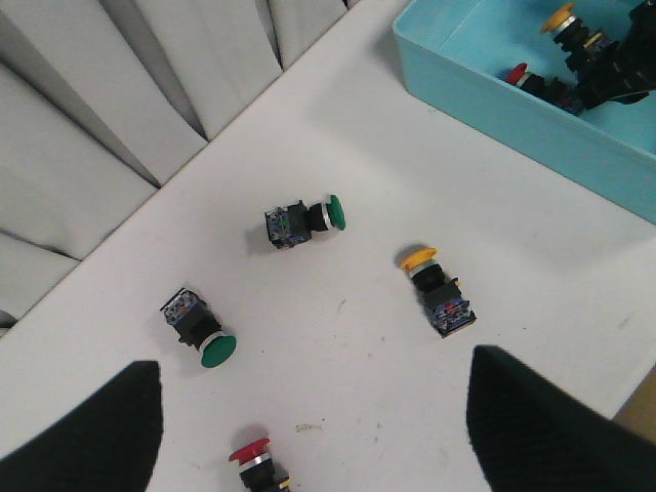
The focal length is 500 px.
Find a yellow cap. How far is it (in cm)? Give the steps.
Pixel: (424, 253)
Opposite edges: (401, 268), (434, 248)
Size in the image = sqrt((434 - 401)^2 + (268 - 248)^2) = 39 px
True size: about 3.6 cm
Depth = focal length * true size / size in the image = 500 * 3.6 / 39 = 46.2 cm
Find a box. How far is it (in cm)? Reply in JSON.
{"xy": [458, 46], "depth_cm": 56.4}
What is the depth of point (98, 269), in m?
0.556
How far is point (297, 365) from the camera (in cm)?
48.1
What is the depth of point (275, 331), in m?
0.496
